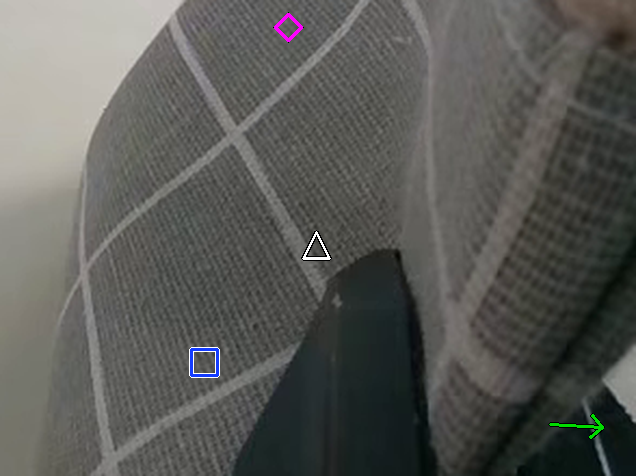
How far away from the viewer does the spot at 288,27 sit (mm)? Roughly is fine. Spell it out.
one hundred twenty-seven millimetres
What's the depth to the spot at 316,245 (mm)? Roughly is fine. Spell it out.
one hundred three millimetres
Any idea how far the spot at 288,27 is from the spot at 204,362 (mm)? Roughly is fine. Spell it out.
fifty-three millimetres
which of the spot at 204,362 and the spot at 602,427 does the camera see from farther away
the spot at 204,362
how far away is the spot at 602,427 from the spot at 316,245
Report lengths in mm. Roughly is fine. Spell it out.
forty-six millimetres
